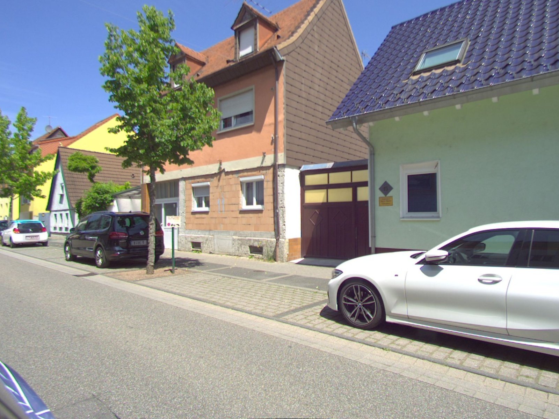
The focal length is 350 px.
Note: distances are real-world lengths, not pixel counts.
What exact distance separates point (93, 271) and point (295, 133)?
7.53 m

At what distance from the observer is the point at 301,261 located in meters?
11.6

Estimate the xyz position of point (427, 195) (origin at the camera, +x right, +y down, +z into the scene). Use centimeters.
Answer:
(379, -35, 881)

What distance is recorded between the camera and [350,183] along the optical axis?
11217 mm

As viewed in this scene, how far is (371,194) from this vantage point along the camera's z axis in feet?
35.6

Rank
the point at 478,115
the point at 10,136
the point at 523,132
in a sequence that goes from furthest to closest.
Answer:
the point at 10,136
the point at 478,115
the point at 523,132

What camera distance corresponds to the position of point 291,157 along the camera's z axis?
1202cm

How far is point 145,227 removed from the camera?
438 inches

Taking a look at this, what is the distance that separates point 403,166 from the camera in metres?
9.11

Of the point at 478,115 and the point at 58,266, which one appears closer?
the point at 478,115

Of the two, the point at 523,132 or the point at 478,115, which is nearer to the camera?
the point at 523,132

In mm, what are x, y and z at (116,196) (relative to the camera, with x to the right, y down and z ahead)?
(-9526, -760, 20695)

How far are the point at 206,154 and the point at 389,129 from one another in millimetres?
8013

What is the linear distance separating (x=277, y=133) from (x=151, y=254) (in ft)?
18.2

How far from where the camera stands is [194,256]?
44.3ft

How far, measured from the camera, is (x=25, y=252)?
1632 centimetres

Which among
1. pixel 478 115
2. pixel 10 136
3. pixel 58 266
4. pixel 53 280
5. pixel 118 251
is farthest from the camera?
pixel 10 136

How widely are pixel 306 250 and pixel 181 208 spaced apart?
6.59 metres

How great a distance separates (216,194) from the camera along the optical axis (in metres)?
14.2

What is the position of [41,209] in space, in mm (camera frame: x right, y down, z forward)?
(-21382, 9, 32127)

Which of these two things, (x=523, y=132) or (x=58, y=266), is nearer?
(x=523, y=132)

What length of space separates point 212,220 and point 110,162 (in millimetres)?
19446

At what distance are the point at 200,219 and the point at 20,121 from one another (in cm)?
1673
